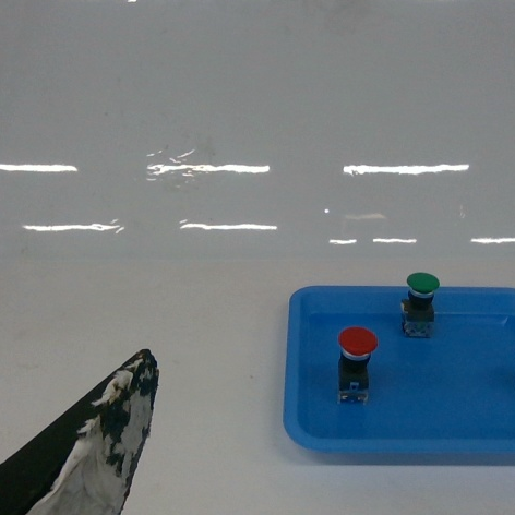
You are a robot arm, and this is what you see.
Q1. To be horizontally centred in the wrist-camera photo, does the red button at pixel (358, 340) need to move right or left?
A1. left

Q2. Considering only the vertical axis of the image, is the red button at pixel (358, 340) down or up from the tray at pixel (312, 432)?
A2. up

